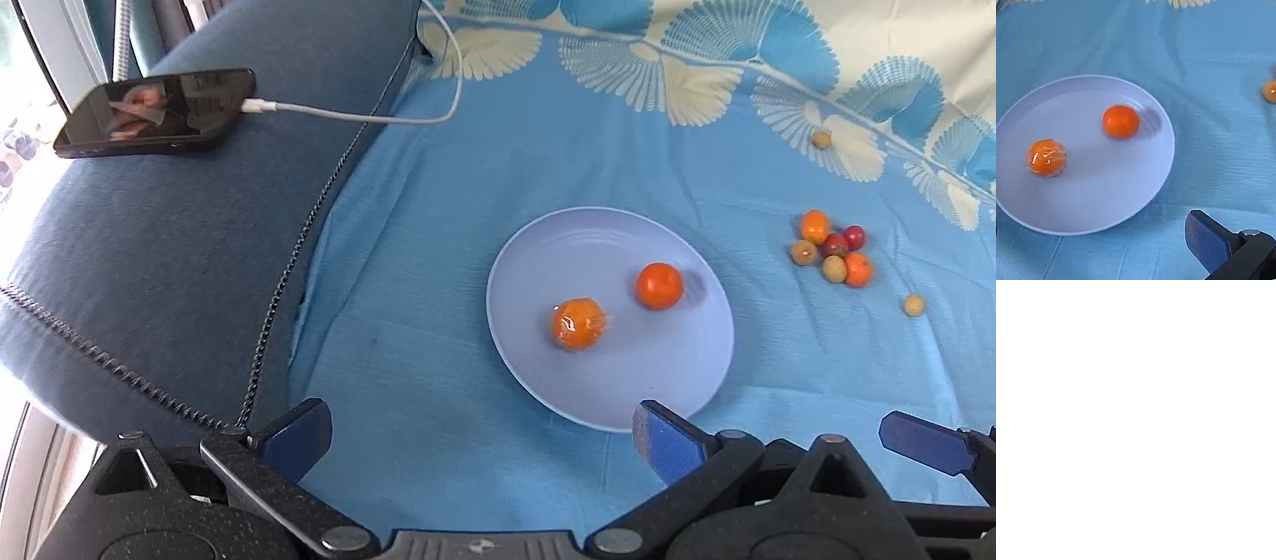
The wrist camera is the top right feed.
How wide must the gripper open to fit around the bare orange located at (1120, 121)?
About 4.0 cm

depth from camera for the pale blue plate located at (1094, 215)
About 30.6 cm

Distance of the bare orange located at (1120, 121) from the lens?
About 34.1 cm

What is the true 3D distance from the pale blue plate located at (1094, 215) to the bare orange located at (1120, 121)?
About 9.8 cm

